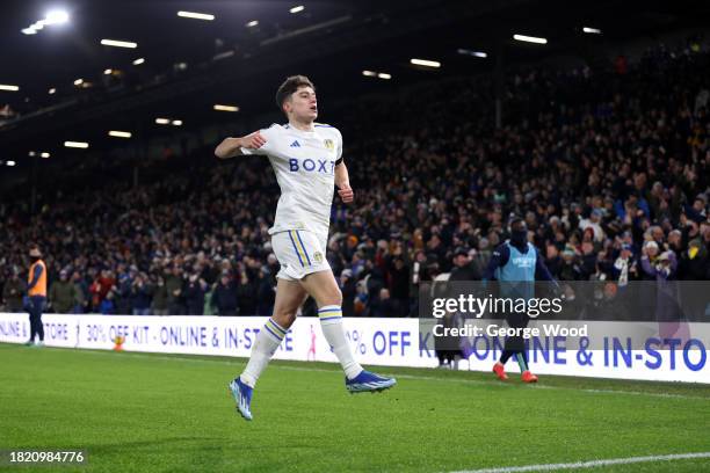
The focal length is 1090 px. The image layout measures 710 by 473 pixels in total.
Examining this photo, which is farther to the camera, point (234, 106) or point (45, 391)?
point (234, 106)

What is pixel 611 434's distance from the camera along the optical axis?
7934 mm

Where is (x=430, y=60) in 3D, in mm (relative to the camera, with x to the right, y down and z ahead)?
(2575, -5955, 36781)

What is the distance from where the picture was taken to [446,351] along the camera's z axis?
17.2 metres

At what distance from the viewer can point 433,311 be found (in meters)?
17.6

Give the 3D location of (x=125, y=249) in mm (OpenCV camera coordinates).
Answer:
(-8021, 467, 38000)

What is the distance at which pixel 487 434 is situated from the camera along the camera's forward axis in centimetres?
798

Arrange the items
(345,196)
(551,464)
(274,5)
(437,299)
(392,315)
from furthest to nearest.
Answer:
(274,5) → (392,315) → (437,299) → (345,196) → (551,464)

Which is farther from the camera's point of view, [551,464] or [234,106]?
[234,106]

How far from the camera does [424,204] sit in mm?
25922

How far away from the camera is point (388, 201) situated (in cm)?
2872

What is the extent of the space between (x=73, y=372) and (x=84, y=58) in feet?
81.6

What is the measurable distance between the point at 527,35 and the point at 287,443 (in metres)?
27.4

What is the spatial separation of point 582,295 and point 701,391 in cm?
364

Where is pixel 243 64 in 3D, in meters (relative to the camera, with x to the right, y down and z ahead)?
(-3.71, -5.71, 35.97)

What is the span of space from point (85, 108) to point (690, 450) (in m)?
40.2

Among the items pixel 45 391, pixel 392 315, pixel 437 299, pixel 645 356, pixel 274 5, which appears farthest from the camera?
pixel 274 5

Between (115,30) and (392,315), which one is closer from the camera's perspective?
(392,315)

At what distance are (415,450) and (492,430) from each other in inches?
55.2

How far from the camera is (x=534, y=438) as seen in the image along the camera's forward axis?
7629mm

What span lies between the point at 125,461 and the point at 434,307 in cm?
1148

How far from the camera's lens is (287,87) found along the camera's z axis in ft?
25.1

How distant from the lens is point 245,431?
8070 millimetres
